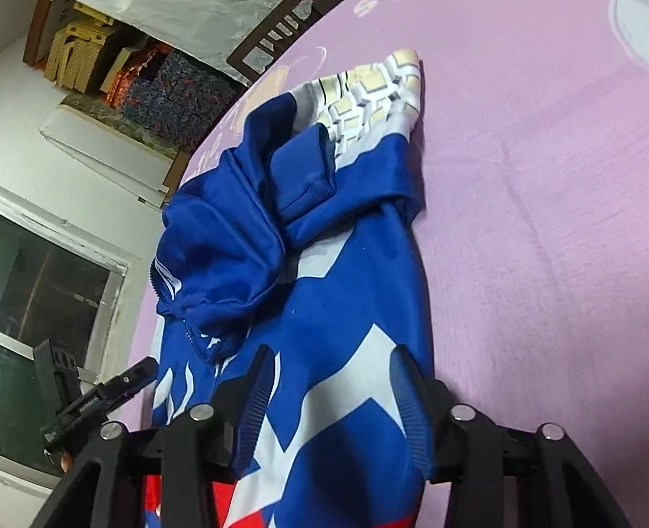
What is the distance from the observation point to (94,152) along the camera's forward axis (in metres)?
1.162

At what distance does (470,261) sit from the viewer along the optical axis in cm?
12.2

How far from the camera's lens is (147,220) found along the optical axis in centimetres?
136.4

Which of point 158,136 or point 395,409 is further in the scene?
point 158,136

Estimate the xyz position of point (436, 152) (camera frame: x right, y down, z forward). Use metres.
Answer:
(0.063, -0.064, 0.162)

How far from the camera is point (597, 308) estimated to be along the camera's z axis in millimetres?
75

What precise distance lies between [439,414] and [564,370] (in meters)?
0.049

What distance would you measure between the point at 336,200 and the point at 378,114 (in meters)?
0.072

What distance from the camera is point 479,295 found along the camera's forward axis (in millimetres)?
114

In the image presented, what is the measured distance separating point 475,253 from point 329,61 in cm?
37.2

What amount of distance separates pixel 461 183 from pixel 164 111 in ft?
5.430

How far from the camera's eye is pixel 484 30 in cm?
16.8

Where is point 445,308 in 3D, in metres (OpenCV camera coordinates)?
(0.050, 0.018, 0.123)

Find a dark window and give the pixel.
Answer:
[14, 289]

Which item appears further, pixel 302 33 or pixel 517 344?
pixel 302 33

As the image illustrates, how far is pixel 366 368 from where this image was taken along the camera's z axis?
0.129 meters

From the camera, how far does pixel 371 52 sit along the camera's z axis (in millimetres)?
289

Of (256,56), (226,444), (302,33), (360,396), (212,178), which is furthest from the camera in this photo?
(256,56)
